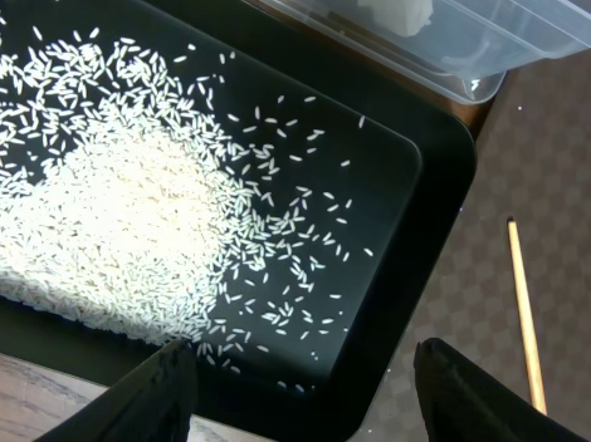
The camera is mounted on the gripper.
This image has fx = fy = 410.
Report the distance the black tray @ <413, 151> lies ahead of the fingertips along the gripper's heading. 16.6 centimetres
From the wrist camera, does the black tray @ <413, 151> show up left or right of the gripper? Right
